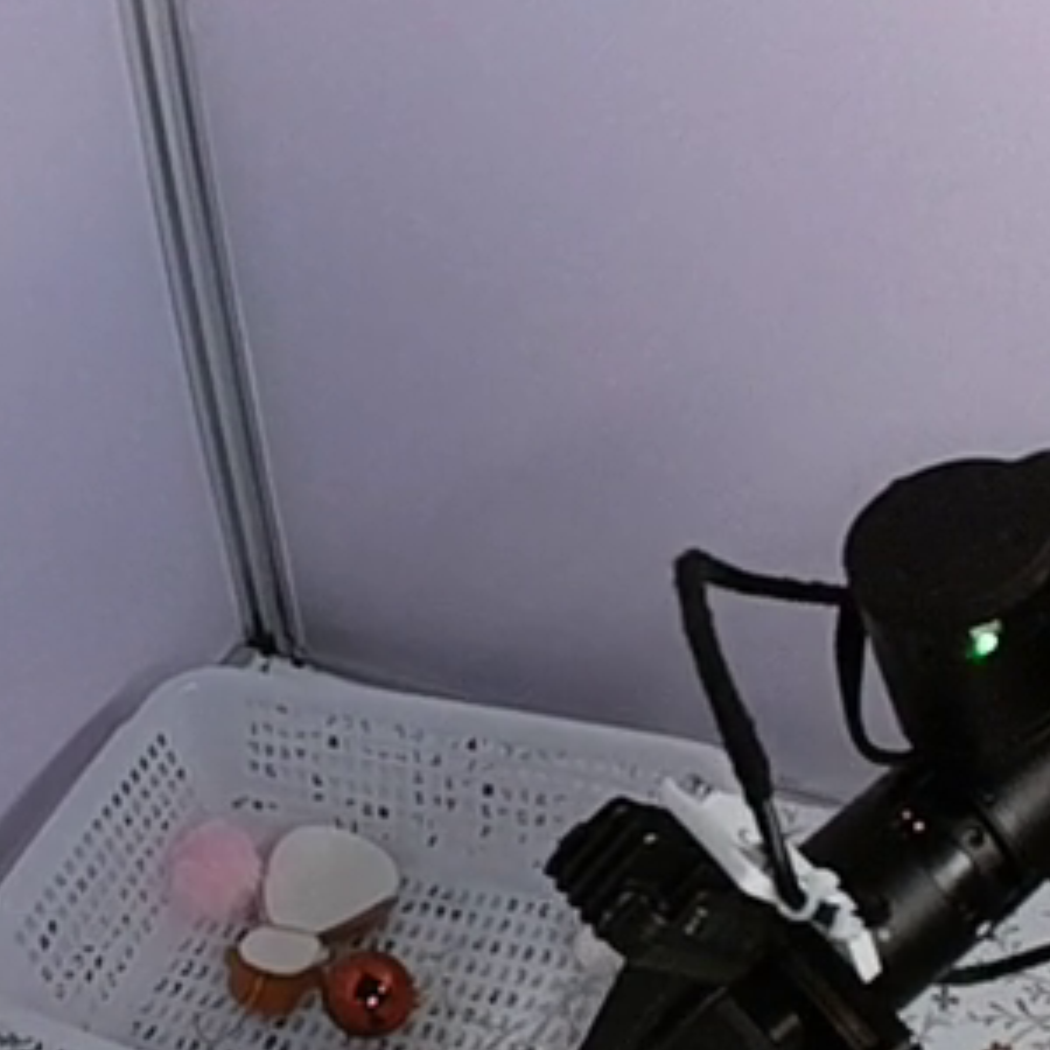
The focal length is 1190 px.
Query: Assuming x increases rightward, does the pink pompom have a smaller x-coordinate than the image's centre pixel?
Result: yes
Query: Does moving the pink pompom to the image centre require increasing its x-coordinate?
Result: yes
